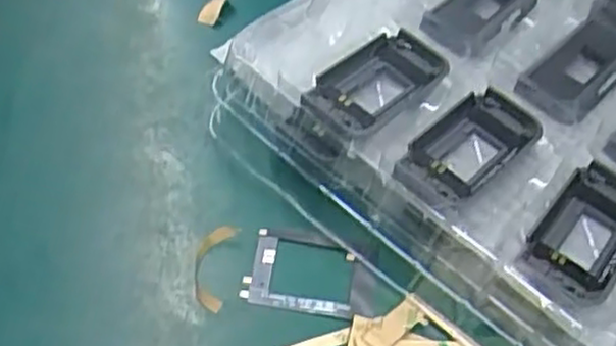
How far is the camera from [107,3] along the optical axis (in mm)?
427

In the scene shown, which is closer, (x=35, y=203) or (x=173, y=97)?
(x=35, y=203)

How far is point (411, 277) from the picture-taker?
321 millimetres

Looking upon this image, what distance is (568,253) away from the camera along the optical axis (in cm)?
32.1

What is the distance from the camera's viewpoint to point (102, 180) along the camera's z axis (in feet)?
1.15

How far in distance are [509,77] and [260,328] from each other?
17.6cm

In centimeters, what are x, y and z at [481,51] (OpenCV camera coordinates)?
(8.6, -6.0, 38.6)

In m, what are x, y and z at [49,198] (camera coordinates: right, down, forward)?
(-0.115, 0.011, 0.342)

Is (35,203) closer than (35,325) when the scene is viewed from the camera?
No

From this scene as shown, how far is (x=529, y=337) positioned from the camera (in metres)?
0.30

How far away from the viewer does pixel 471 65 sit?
37.6 centimetres

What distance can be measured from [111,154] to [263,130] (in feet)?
0.24

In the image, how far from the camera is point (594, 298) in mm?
304

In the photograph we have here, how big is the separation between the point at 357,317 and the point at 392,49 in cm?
13.7

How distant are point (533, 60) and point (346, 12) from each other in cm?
9.9

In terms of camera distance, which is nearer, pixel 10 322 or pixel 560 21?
pixel 10 322

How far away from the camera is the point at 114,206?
1.119ft

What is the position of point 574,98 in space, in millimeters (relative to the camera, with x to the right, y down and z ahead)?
(129, -36, 377)

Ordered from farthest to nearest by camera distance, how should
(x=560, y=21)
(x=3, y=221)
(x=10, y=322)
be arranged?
(x=560, y=21)
(x=3, y=221)
(x=10, y=322)

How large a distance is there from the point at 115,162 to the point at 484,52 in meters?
0.19

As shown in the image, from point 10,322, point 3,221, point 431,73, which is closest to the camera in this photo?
point 10,322

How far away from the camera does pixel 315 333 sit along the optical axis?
12.25 inches

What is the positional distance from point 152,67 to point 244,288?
139 millimetres
